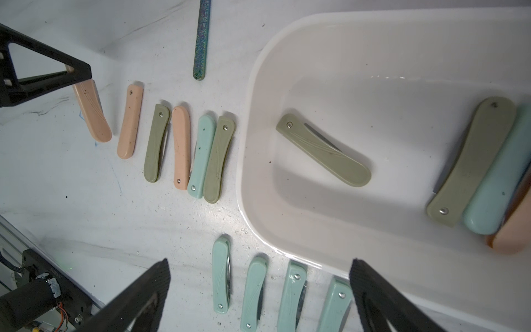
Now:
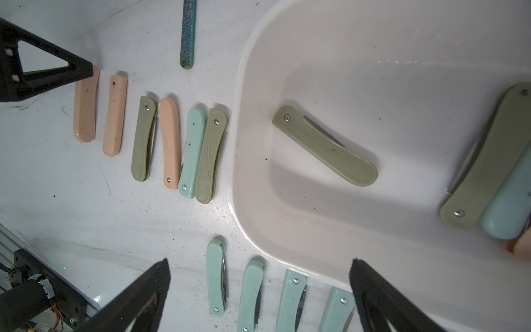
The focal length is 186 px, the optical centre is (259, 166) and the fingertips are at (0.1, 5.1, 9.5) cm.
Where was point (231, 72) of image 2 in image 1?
[239, 83]
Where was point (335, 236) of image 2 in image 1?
[334, 234]
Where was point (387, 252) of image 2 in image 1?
[382, 248]
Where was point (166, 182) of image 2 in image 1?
[176, 183]
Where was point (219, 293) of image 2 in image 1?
[224, 289]
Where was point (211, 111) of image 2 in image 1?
[220, 118]
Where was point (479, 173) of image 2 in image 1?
[459, 175]
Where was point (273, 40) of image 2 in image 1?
[278, 58]
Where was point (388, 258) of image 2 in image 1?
[382, 253]
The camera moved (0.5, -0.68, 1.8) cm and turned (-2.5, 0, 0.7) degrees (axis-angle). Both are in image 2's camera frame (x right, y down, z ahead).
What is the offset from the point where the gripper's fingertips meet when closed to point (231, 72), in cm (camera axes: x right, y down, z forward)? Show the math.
Same point in image 1: (239, 83)
Lens distortion: small
With the camera's turn undone = (239, 83) rotated by (2.5, 0, -0.7) degrees = (237, 73)
Parallax in x = 237 − 231 = 6 px, too small to triangulate
Estimated depth ≈ 19.3 cm
Right of the camera ≈ -2.9 cm
Down from the camera ≈ -9.0 cm
Offset = (right, down, depth) − fingertips = (-2.9, -9.0, 19.3) − (0.1, 5.1, 9.5) = (-3.0, -14.1, 9.8) cm
Would closing now pinch that exact spot? no
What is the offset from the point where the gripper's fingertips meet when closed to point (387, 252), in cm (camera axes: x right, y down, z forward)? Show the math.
Same point in image 1: (382, 248)
Lens distortion: small
With the camera's turn undone = (382, 248) rotated by (2.5, 0, -0.7) degrees = (381, 237)
Parallax in y = 237 − 252 = -15 px
Pixels from centre = 237 − 166 = 71 px
Depth = (focal length × move down − pixels from centre × move ahead) / parallax = (186 × (-0.68) − 71 × 1.8) / (-15) = (-126.48 − 127.8) / (-15) = -254.28 / (-15) = 17.0 cm
Right of the camera ≈ 11.8 cm
Down from the camera ≈ 7.3 cm
Offset = (right, down, depth) − fingertips = (11.8, 7.3, 17.0) − (0.1, 5.1, 9.5) = (11.7, 2.2, 7.5) cm
Would closing now pinch that exact spot? no
